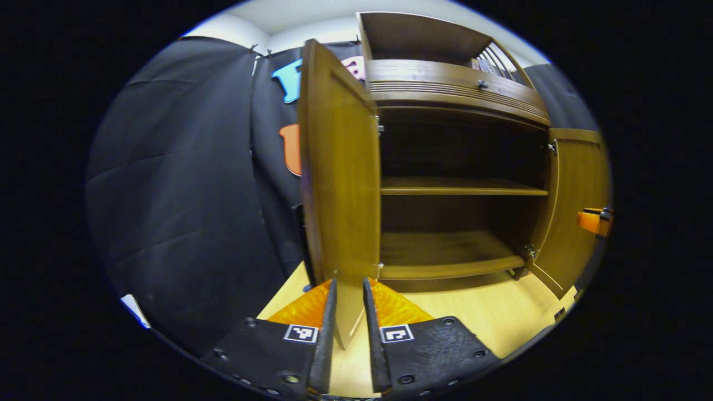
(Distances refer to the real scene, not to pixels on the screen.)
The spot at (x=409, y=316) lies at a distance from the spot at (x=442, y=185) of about 36.6 cm.
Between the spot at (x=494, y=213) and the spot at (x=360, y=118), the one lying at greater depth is the spot at (x=494, y=213).
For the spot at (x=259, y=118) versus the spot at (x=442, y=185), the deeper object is the spot at (x=259, y=118).
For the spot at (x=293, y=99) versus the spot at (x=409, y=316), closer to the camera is the spot at (x=409, y=316).
